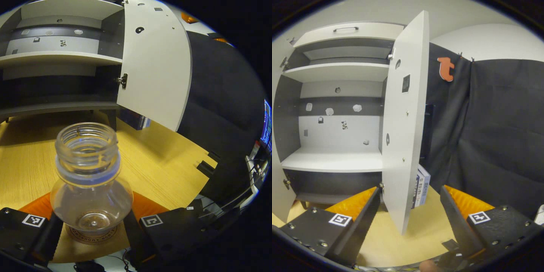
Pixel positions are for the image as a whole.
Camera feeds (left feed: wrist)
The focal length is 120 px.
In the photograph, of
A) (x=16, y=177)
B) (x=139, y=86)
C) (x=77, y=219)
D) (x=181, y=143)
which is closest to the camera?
(x=77, y=219)

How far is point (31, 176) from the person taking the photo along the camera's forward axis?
0.184m

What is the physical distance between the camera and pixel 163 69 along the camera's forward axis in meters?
0.265

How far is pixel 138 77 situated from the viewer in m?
0.327

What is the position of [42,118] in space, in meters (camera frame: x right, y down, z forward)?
(-0.432, -0.104, 0.439)

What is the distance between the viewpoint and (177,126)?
0.284 meters

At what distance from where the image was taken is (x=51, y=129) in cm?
37.9

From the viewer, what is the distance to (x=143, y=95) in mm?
333

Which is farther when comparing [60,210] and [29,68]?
[29,68]

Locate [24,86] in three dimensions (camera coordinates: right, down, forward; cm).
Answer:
(-45.4, -26.5, 31.5)

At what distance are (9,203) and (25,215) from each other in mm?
194

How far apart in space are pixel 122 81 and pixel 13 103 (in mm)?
397

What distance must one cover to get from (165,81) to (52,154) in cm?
38.0

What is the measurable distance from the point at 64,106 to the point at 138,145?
0.307m

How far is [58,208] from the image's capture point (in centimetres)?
6.5

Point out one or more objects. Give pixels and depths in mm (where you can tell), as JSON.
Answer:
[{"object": "round coaster", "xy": [91, 233]}, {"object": "cabinet", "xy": [52, 60], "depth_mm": 272}, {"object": "wooden table", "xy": [10, 170], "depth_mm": 162}]

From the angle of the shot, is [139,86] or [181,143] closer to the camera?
[139,86]

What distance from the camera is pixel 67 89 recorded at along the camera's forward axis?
470 mm
